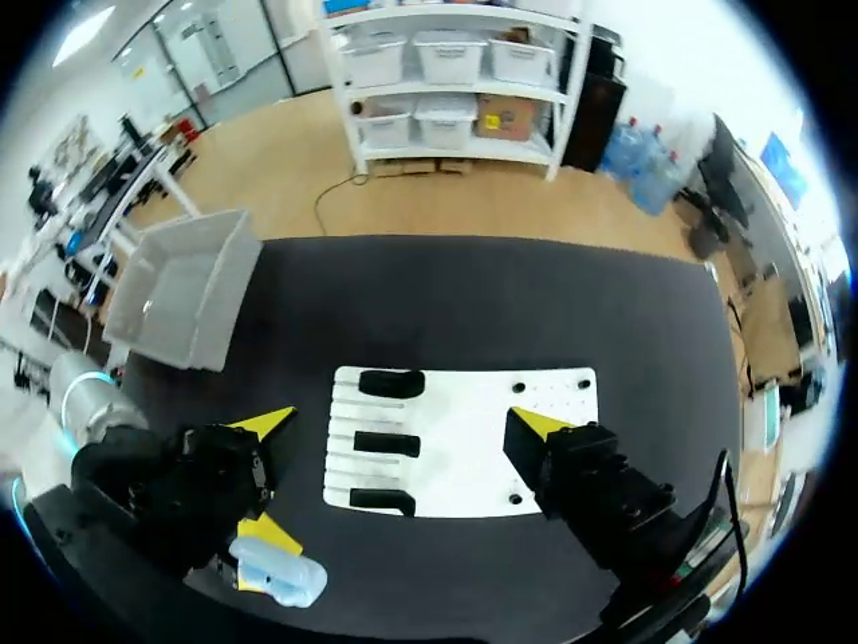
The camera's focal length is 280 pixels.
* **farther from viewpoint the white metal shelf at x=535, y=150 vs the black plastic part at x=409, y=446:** white metal shelf
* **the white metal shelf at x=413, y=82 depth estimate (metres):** 0.993
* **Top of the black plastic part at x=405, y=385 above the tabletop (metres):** 0.043
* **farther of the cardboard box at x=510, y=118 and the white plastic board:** cardboard box
